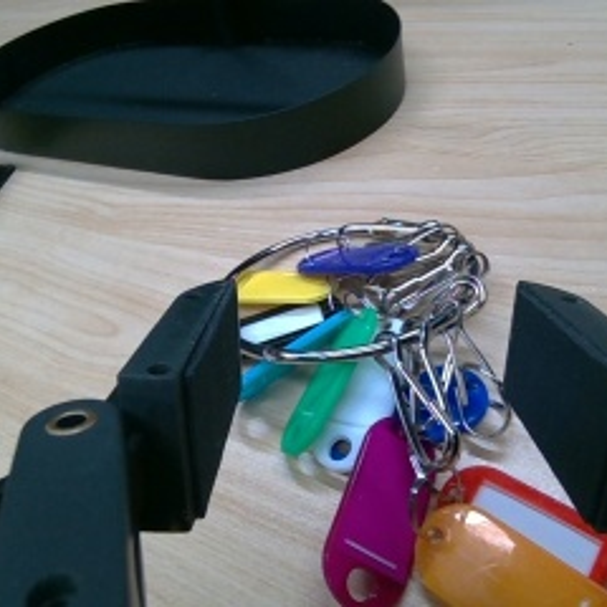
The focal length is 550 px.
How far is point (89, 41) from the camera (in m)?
0.414
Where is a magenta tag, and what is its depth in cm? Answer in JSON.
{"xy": [370, 537], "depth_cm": 12.4}
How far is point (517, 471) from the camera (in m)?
0.142
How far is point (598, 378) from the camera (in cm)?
7.6
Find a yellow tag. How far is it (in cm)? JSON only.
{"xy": [481, 565], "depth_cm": 11.6}
